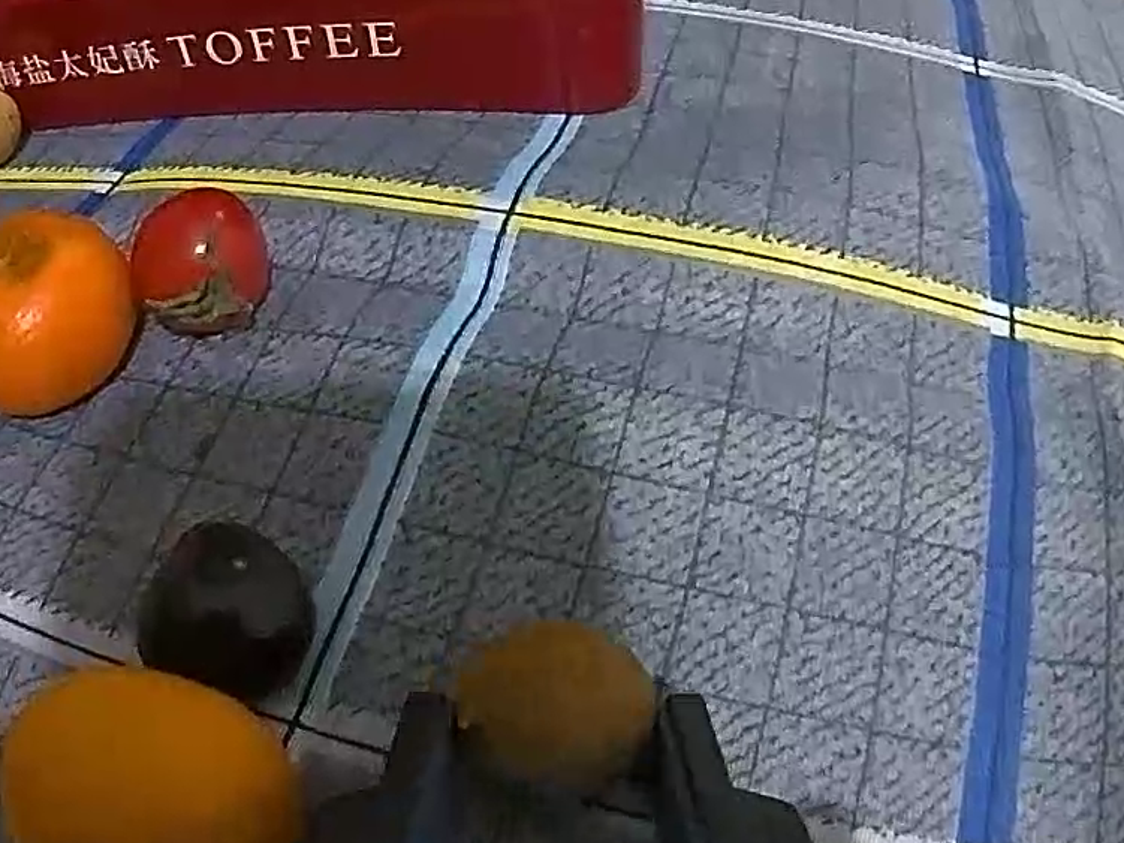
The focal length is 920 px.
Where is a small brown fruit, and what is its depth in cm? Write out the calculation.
Pixel: (553, 702)
Endpoints: (524, 787), (577, 619)
Size in the image = √((577 − 524)² + (787 − 619)²) = 176 px
Physical size ≈ 2.2 cm
Depth = focal length × physical size ÷ size in the image = 920 × 2.2 ÷ 176 = 11.5 cm
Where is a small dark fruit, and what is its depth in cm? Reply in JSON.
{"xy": [223, 610], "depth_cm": 12.2}
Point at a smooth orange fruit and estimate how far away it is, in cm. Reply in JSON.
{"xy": [144, 797], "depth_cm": 9.8}
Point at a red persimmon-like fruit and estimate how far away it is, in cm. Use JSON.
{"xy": [196, 258], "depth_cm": 15.7}
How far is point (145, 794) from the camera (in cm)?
9.8
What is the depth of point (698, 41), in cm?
22.8
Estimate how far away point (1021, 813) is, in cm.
12.0
